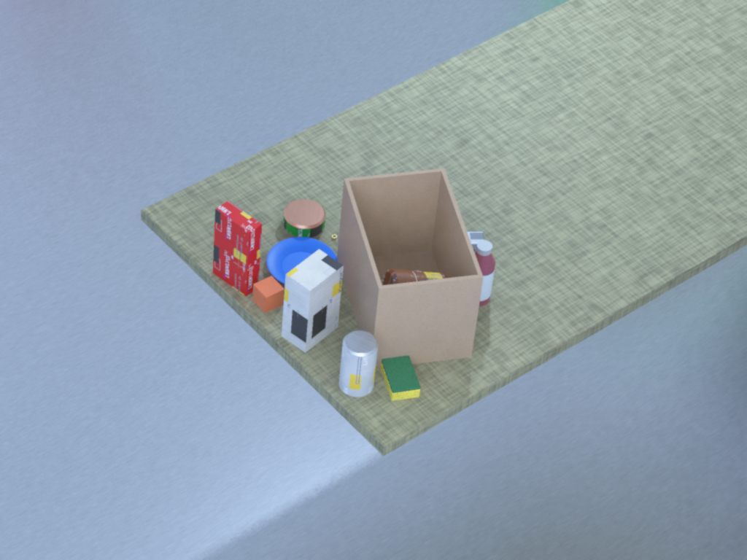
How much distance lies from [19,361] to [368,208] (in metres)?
1.42

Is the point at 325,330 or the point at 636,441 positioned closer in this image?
the point at 325,330

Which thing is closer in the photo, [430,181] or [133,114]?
[430,181]

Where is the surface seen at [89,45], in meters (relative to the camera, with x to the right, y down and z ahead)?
(-0.772, -0.637, 6.809)

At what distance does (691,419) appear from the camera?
6013 millimetres

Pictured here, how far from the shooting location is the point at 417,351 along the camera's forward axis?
15.670ft

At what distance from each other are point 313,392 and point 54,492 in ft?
2.23

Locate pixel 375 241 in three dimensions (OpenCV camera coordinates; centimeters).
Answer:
(0.4, -7.6, 496.0)

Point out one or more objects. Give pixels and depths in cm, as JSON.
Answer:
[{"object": "can", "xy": [358, 363], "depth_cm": 465.6}]

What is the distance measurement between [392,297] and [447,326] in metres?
0.15

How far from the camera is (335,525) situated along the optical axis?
224.63 inches

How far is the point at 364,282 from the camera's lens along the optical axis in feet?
15.57

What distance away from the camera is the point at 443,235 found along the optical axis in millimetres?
4898

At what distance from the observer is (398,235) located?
496.4cm

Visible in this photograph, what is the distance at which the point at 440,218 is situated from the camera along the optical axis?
16.097ft

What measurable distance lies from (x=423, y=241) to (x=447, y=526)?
977mm

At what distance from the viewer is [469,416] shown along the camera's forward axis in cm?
596.7
